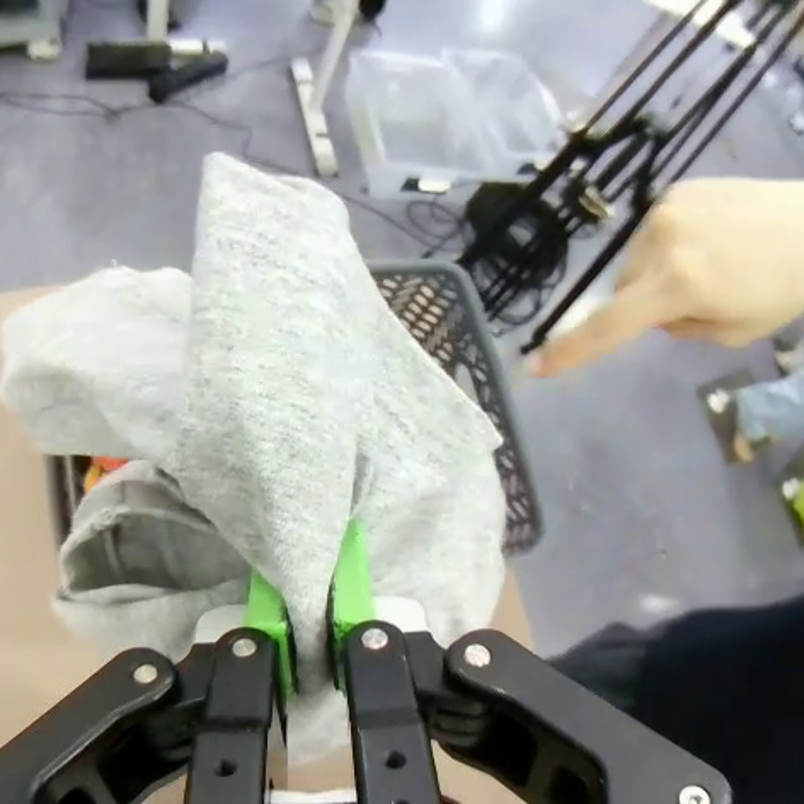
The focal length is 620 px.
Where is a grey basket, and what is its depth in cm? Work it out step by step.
Pixel: (431, 297)
Edge pixels: (414, 260), (541, 526)
Apparent size = √((541 − 414)² + (526 − 260)²) = 295 px
True size ≈ 20.8 cm
Distance = focal length × true size / apparent size = 620 × 20.8 / 295 = 43.7 cm
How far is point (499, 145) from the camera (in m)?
1.80
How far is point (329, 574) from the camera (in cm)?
11.8
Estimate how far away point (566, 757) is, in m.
0.08
